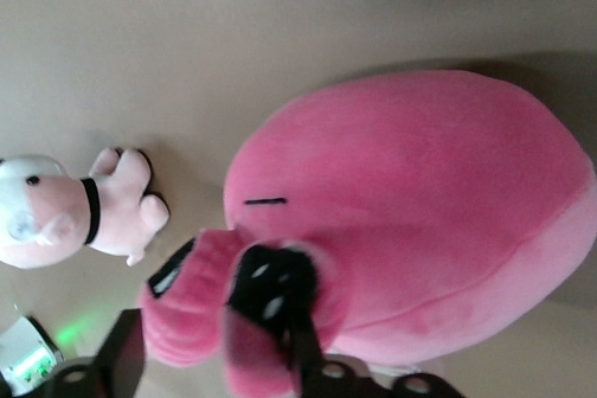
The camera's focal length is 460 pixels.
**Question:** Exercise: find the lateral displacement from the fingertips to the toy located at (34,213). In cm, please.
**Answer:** left: 17.8

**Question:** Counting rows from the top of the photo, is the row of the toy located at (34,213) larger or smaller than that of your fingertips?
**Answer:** smaller

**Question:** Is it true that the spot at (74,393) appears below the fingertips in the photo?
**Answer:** yes

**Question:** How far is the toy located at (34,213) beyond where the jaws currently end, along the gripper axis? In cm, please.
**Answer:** 25.5

